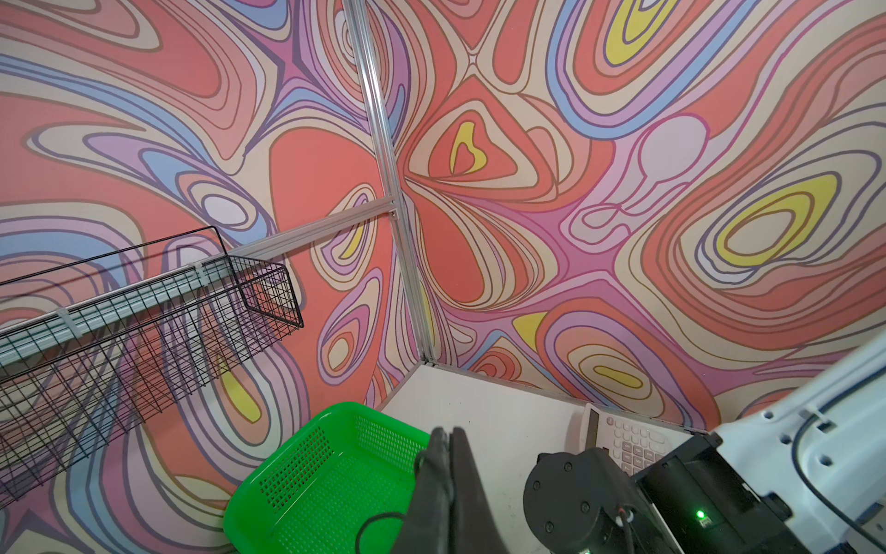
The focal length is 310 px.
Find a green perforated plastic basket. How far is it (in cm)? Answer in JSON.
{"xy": [337, 478], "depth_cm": 62.0}
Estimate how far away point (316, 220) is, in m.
0.646
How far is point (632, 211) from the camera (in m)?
0.549
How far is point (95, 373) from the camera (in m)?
0.398
